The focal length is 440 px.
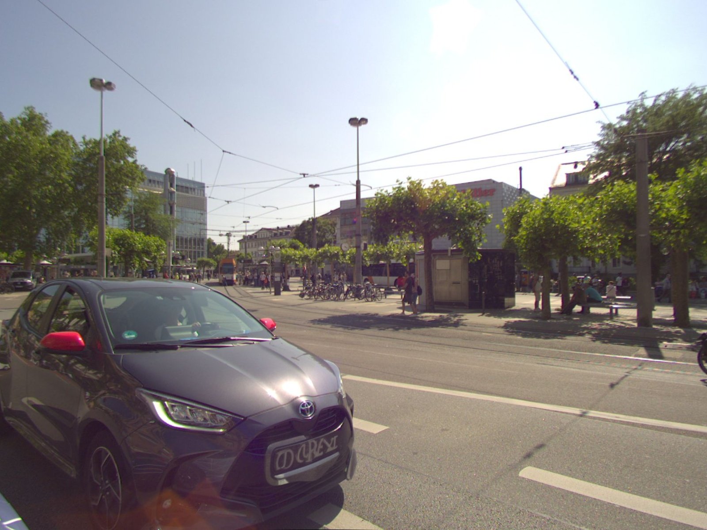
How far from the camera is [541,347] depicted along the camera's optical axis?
36.9ft

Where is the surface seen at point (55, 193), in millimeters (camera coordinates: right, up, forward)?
(-29786, 6949, 42209)

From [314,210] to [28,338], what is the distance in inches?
1699

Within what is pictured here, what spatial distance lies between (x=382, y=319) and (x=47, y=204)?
3552 cm

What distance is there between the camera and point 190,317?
14.2ft

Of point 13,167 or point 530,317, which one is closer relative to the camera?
point 530,317

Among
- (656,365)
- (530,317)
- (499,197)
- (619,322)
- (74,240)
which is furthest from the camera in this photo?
(499,197)

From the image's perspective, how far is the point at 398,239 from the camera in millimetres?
21343

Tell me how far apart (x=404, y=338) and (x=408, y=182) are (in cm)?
801

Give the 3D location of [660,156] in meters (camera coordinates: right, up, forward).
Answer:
(22.66, 7.84, 34.13)

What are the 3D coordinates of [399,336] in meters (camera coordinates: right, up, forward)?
(1.37, -2.12, 13.50)

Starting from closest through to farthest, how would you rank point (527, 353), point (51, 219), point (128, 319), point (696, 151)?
point (128, 319), point (527, 353), point (696, 151), point (51, 219)

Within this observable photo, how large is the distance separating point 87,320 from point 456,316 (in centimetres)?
1568

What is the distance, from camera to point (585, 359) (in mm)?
9991

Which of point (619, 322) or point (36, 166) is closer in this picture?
point (619, 322)

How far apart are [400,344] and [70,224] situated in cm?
5383

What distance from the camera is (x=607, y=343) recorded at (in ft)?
40.4

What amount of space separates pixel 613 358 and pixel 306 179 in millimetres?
10414

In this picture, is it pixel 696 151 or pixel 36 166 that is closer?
pixel 696 151

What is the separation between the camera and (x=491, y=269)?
21066 millimetres

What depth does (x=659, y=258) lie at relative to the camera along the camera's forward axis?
106ft

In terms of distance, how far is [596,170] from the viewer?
35.9 m

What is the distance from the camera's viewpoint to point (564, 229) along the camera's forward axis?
51.8 feet
